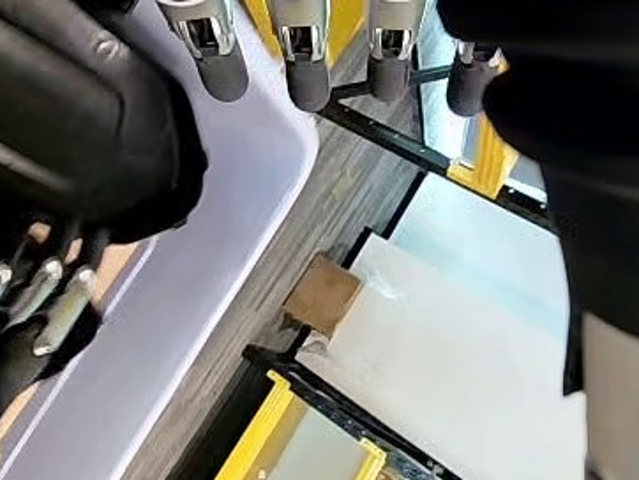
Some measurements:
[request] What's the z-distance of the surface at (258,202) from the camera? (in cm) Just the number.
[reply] 48.0
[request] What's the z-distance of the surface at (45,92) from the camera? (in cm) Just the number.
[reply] 25.5
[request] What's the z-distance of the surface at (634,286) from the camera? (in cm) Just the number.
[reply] 5.9
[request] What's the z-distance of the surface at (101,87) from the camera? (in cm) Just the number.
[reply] 27.8
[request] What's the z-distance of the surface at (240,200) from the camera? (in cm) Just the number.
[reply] 47.5
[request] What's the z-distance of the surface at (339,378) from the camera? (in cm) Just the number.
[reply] 166.3
